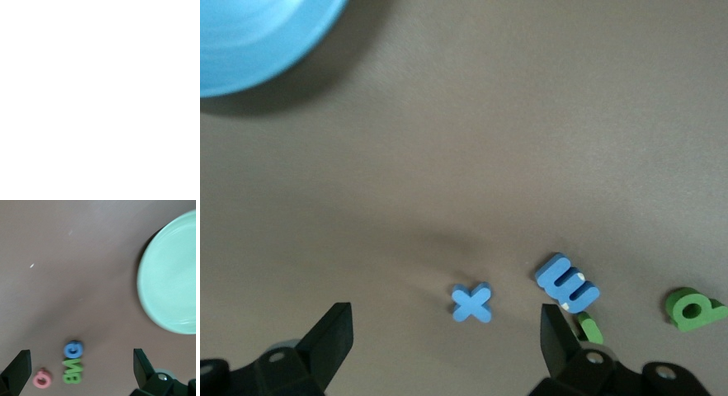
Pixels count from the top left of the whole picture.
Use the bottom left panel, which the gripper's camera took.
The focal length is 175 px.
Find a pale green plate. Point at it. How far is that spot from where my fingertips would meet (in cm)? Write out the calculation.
Where the fingertips would meet: at (82, 352), depth ≈ 16.4 cm
Pale green plate: at (189, 270), depth ≈ 29.0 cm
Forward = object depth − fingertip depth = 29.0 − 16.4 = 12.6 cm
Right of the fingertips ≈ 17.3 cm
Down from the fingertips ≈ -9.2 cm
Distance = √(forward² + right² + down²) = √(12.6² + 17.3² + (-9.2)²) = 23.3 cm
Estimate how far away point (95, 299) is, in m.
0.300
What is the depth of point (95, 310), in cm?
30.4
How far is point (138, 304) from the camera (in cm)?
30.5
